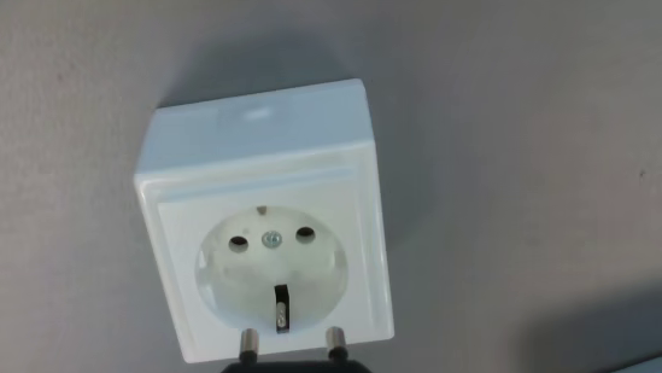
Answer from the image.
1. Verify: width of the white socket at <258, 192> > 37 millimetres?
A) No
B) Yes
B) Yes
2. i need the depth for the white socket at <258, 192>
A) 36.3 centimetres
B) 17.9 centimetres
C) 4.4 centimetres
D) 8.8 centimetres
B) 17.9 centimetres
